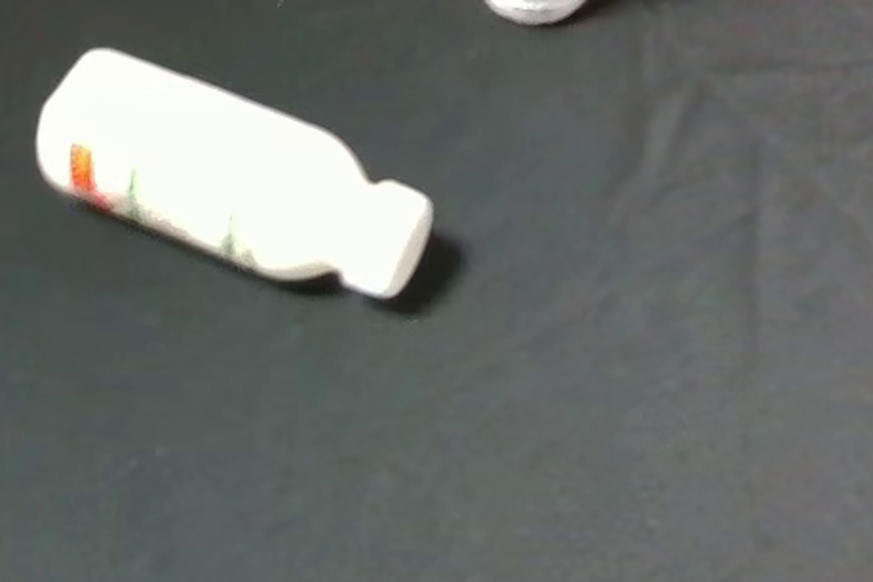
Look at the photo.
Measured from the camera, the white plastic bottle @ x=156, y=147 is 0.436 meters away.
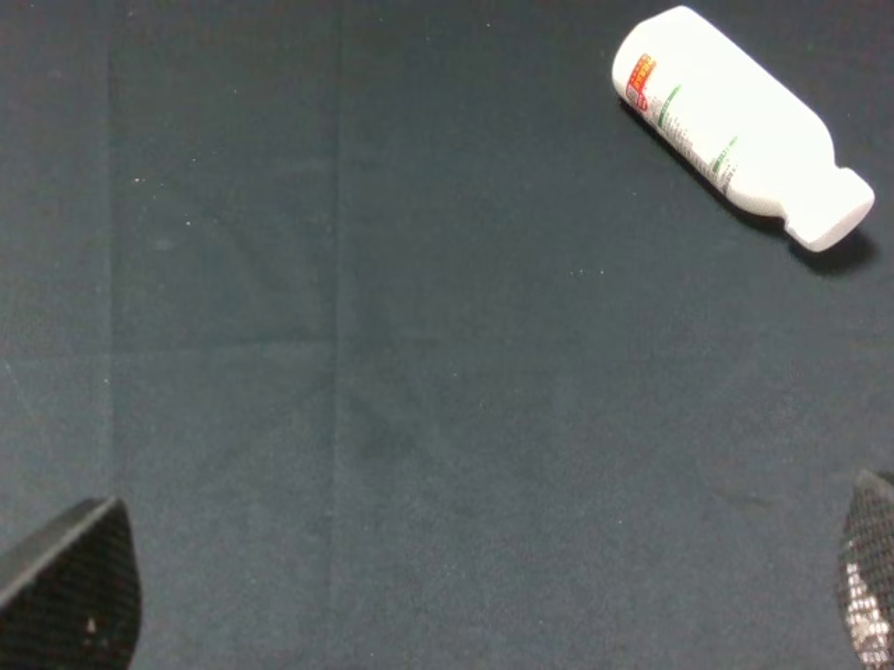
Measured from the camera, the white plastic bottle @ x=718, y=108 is 0.436 meters away.
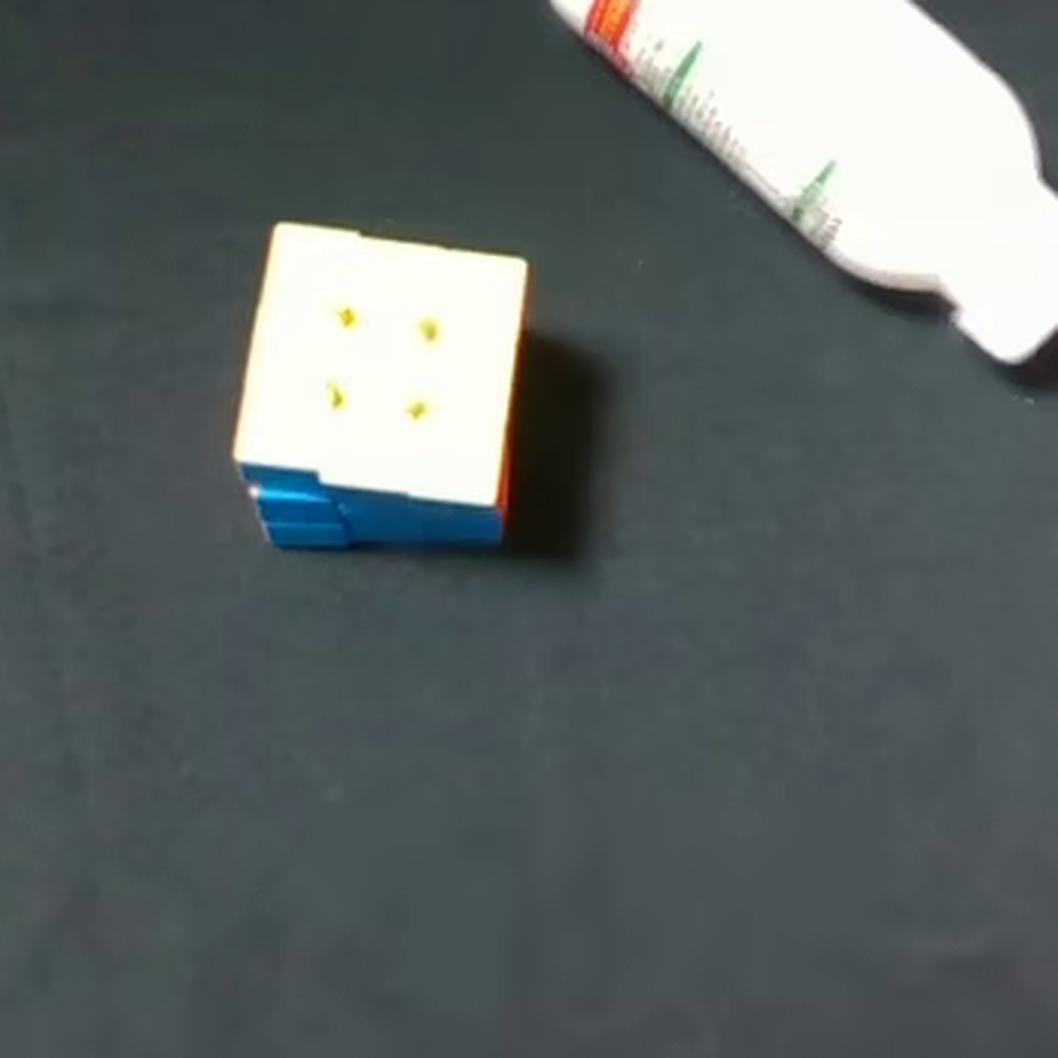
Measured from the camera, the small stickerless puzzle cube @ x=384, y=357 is 0.390 meters away.
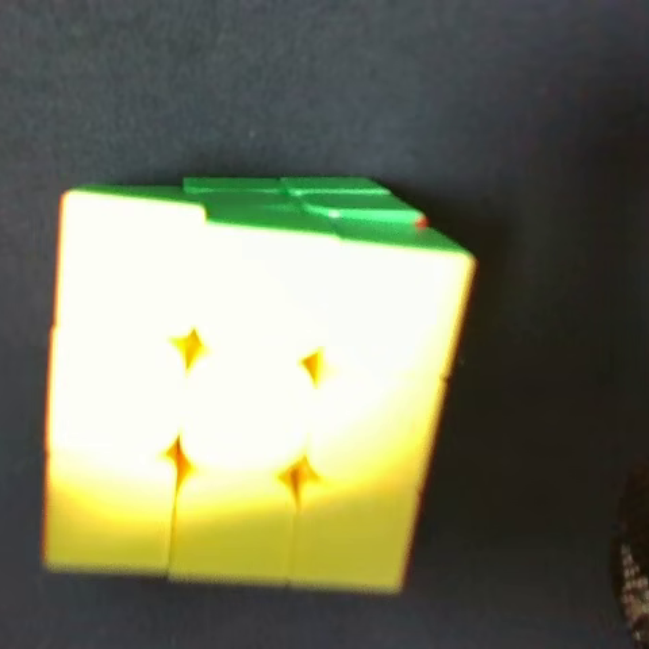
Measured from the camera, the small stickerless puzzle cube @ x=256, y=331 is 0.117 meters away.
